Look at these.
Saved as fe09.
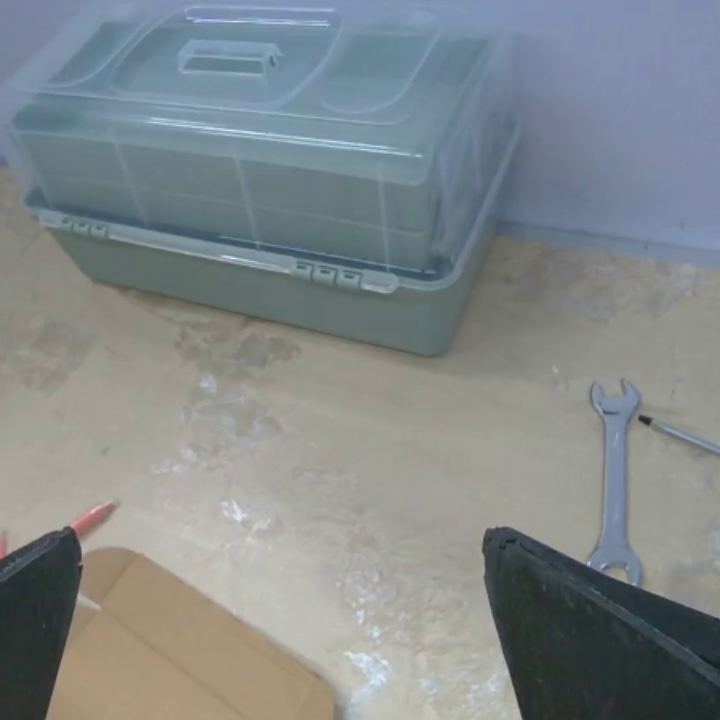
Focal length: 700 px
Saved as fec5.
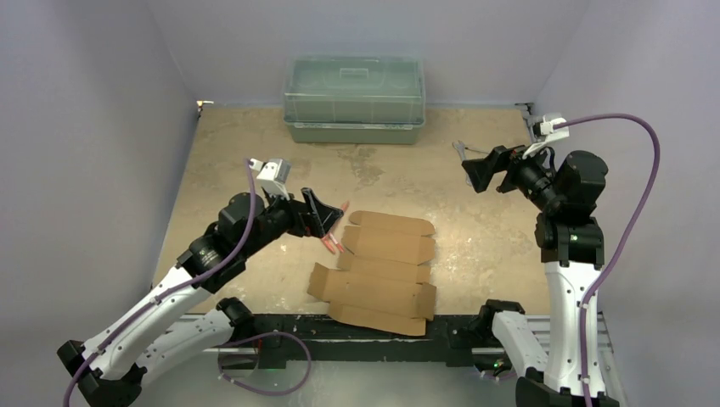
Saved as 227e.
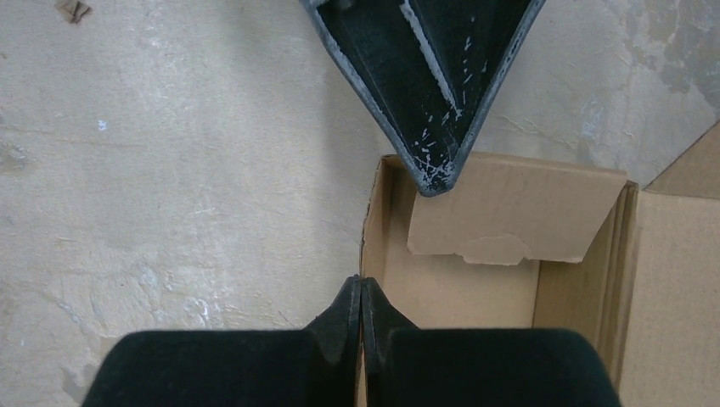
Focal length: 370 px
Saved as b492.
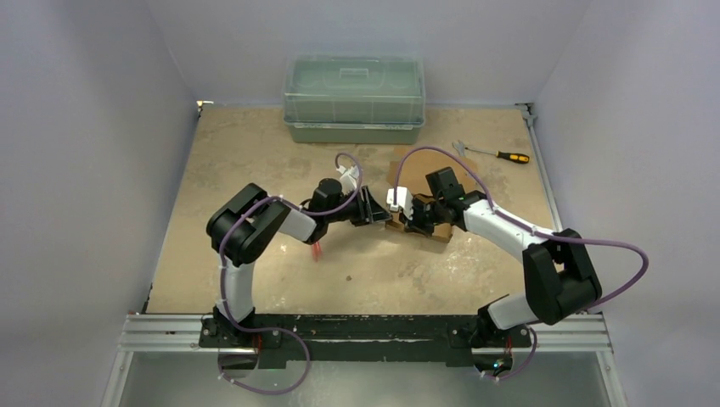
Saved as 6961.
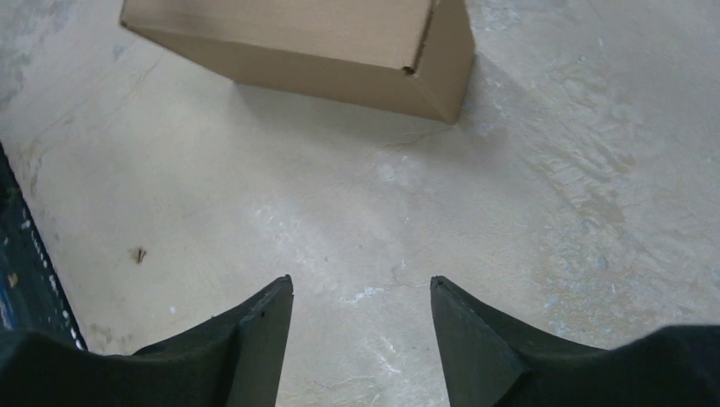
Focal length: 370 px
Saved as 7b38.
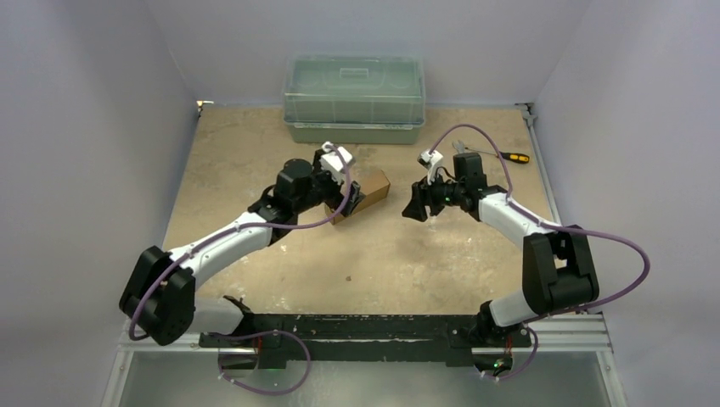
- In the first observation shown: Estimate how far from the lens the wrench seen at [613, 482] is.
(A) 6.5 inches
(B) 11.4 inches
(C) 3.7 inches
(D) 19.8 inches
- D
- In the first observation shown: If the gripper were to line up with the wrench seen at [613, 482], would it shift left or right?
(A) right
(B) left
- A
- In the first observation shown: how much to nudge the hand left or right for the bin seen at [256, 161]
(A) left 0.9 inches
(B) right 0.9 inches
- A
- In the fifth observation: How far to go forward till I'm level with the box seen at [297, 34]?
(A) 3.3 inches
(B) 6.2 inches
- A
